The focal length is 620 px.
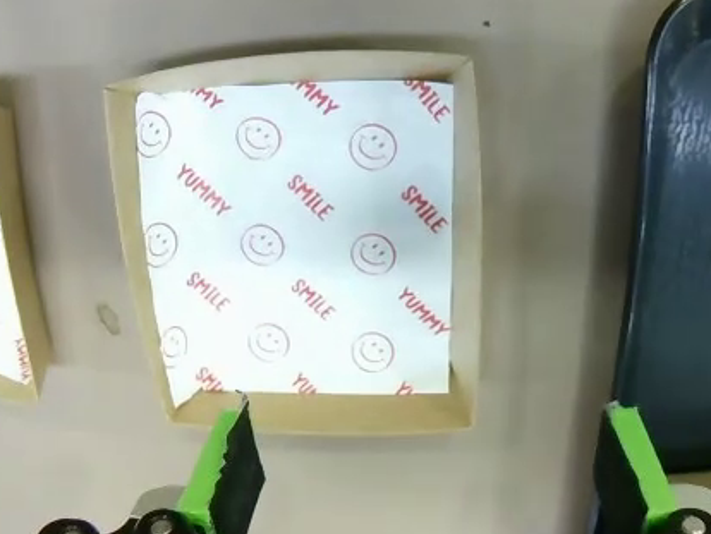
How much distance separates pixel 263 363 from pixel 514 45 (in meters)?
0.17

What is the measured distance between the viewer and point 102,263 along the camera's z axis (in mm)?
268

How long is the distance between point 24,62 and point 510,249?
0.733ft

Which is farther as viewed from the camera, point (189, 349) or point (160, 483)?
point (160, 483)

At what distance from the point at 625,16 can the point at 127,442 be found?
306 mm

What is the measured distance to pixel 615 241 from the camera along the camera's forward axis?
23.4cm

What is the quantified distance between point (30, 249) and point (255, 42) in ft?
0.48

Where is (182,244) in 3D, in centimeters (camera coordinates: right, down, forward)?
(-7.2, -0.9, 25.4)

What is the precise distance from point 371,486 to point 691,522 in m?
0.23

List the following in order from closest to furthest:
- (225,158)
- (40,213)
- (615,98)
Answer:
(615,98)
(225,158)
(40,213)

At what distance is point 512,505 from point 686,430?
9.4 centimetres

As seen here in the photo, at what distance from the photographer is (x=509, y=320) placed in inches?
9.94

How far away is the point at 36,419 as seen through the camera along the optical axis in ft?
1.02

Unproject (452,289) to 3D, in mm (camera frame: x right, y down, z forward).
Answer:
(39, 9, 250)

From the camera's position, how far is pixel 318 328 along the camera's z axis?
263 millimetres

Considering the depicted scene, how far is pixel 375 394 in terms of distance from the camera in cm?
27.1

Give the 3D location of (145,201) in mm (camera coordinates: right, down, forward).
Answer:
(-85, -26, 241)

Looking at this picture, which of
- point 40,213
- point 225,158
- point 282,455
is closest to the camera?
point 225,158

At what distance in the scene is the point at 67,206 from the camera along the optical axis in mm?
260

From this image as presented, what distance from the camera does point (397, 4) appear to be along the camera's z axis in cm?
21.2

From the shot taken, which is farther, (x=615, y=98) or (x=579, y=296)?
(x=579, y=296)

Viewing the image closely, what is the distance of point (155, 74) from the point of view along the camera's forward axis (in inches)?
8.58

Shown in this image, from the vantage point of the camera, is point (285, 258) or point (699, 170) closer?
point (699, 170)
